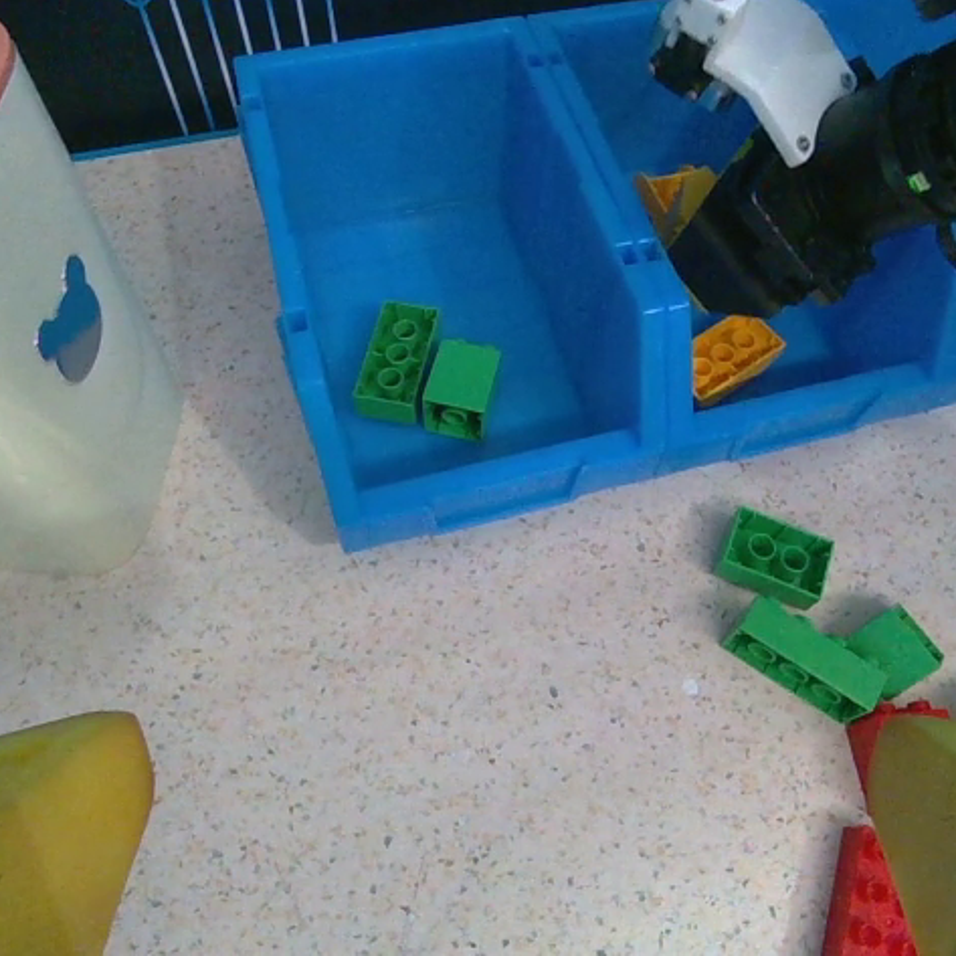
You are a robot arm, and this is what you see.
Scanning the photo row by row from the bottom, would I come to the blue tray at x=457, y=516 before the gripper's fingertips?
No.

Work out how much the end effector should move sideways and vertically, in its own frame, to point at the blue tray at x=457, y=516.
It's 2.3 centimetres to the left and 11.2 centimetres down in the gripper's frame.

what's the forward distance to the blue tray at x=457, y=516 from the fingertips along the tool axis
Something like 24.8 centimetres.

